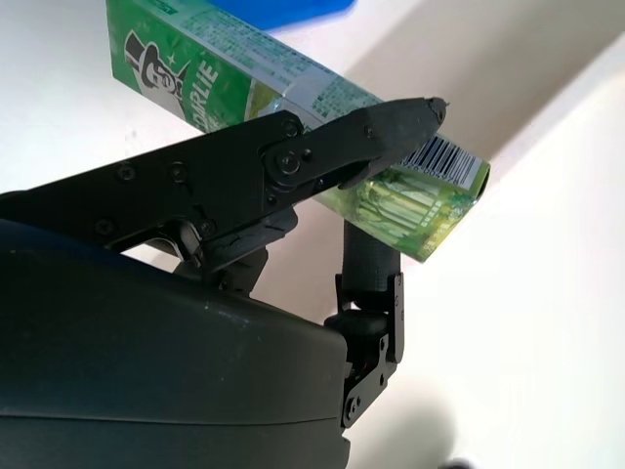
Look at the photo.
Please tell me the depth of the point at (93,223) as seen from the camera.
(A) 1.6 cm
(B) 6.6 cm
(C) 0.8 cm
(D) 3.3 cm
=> B
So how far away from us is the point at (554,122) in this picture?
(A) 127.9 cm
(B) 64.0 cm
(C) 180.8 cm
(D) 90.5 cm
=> B
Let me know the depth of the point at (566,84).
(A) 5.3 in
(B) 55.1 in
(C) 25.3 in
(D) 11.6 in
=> C
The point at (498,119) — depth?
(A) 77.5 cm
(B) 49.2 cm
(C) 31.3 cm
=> A
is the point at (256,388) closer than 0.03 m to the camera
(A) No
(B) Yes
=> A
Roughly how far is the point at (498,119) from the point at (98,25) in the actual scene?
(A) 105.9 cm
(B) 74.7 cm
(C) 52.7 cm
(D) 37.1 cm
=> B
